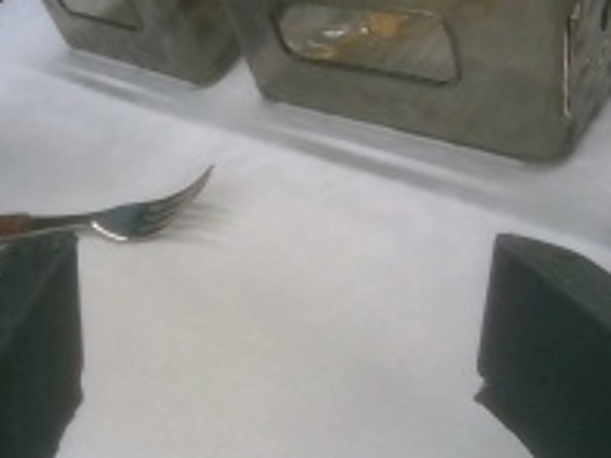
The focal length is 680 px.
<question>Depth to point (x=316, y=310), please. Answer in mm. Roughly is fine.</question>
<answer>Approximately 241 mm.</answer>
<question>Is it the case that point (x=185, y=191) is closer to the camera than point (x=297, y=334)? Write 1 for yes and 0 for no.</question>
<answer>0</answer>
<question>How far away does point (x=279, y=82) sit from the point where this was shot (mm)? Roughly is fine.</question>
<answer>Approximately 317 mm.</answer>
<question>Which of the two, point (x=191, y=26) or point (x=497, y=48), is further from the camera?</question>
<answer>Point (x=191, y=26).</answer>
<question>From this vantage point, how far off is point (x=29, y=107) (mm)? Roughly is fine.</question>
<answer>Approximately 403 mm.</answer>
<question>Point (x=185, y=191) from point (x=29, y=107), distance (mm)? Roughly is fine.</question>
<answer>Approximately 164 mm.</answer>
